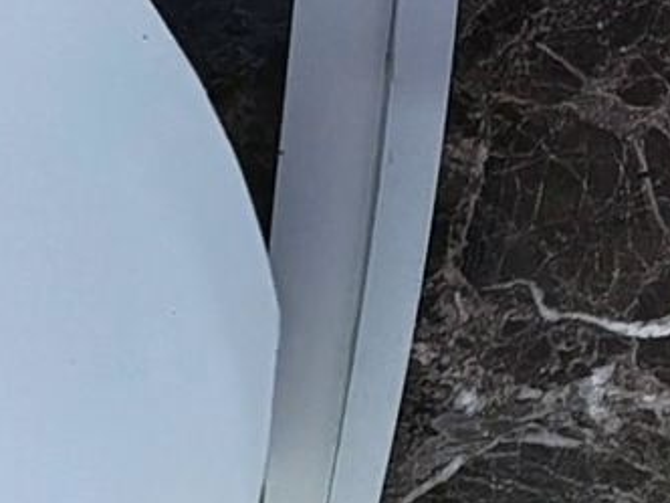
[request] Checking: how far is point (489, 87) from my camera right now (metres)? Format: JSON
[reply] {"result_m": 0.183}
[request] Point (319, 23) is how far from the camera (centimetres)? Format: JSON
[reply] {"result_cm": 17.4}
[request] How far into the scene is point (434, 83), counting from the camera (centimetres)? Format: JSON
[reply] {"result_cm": 16.8}
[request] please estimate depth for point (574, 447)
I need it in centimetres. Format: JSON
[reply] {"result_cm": 21.1}
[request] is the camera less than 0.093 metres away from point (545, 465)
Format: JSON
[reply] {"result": false}
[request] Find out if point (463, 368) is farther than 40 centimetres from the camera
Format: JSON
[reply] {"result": false}
